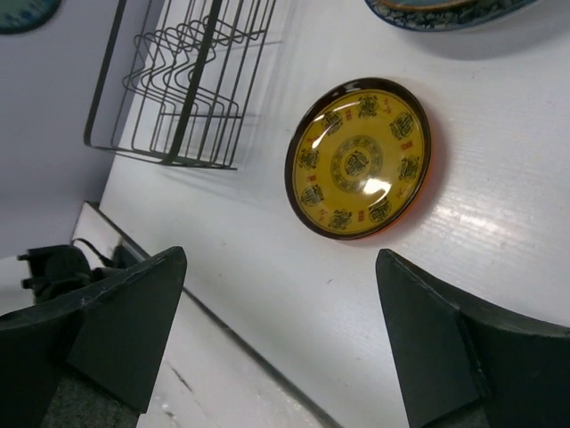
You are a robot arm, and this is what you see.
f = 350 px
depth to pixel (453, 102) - 0.287 m
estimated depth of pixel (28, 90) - 0.605 m
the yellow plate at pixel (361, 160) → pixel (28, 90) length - 0.619 m
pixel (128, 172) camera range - 0.646 m
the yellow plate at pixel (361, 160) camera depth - 0.323 m
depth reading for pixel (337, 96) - 0.342 m
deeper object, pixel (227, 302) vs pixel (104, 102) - pixel (104, 102)
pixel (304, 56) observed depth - 0.406 m
